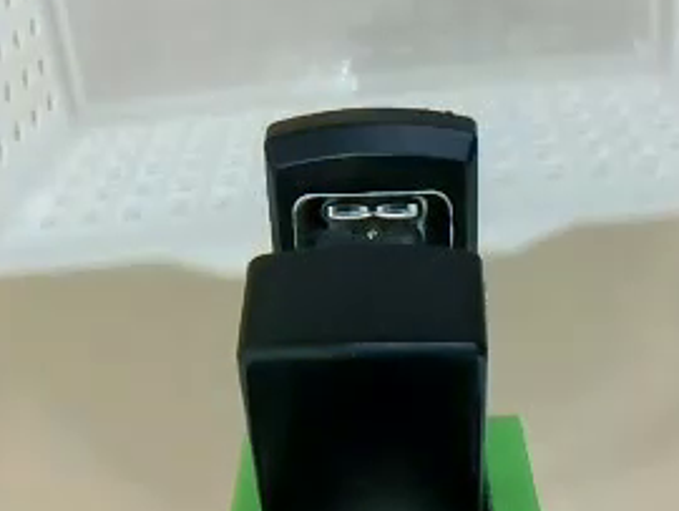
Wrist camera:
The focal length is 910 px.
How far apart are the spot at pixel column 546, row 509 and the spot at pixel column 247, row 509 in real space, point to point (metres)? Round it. around 0.26 metres
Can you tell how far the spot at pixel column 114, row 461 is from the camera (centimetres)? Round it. around 35 centimetres
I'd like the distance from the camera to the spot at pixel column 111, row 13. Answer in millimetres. around 267 millimetres
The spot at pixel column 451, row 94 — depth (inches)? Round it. around 11 inches
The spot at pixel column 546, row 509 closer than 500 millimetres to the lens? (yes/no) yes
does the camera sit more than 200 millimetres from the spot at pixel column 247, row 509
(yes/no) no
